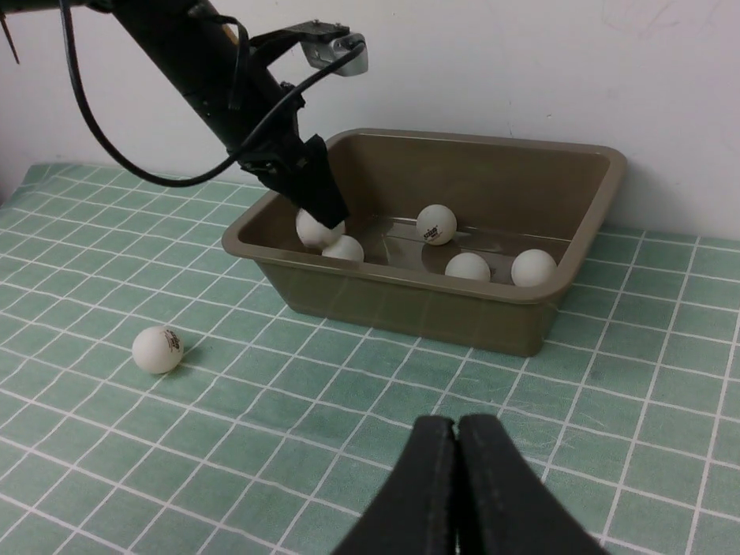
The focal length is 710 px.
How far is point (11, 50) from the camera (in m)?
0.929
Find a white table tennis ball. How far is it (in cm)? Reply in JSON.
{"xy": [155, 343], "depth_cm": 61.0}
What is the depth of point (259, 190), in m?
0.885
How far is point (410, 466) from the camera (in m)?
0.096
